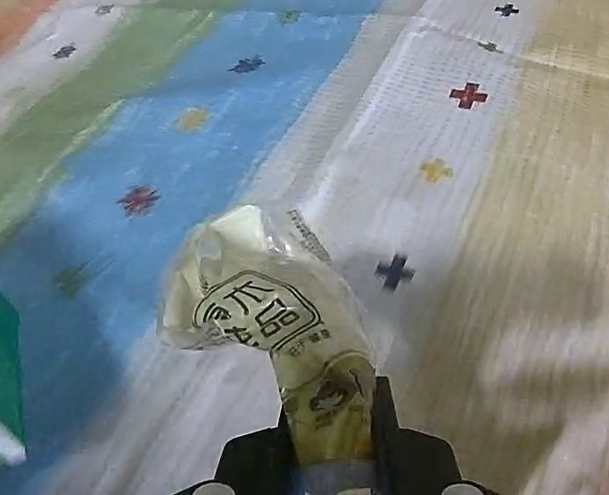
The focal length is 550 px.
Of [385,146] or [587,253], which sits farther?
[385,146]

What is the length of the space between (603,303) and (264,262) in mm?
160

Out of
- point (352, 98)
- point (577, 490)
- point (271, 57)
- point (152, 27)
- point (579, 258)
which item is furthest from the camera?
point (152, 27)

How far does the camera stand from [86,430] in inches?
8.02

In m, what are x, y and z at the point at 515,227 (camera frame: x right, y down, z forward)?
(0.093, -0.009, 0.229)

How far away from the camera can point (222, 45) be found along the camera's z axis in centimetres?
35.9

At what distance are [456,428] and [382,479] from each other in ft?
0.37

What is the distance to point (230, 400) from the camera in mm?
204

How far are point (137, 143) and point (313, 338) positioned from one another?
24.1 centimetres

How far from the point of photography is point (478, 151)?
0.26 metres

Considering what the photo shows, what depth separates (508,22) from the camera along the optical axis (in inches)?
12.77

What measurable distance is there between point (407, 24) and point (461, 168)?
0.14m

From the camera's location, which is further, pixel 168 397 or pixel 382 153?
pixel 382 153

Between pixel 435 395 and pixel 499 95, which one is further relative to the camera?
pixel 499 95

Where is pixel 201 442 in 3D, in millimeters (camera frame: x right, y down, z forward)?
(-39, 73, 195)

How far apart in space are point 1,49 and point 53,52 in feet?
0.28

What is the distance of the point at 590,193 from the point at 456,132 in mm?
75

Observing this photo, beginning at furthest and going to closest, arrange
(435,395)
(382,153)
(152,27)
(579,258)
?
(152,27) → (382,153) → (579,258) → (435,395)

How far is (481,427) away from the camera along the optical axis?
181 millimetres

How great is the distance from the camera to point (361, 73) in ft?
1.01

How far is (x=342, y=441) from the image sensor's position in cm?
9.1

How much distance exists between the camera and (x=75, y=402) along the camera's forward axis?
0.21 meters

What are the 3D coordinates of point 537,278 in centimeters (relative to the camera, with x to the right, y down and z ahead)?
(9.6, 1.3, 21.3)
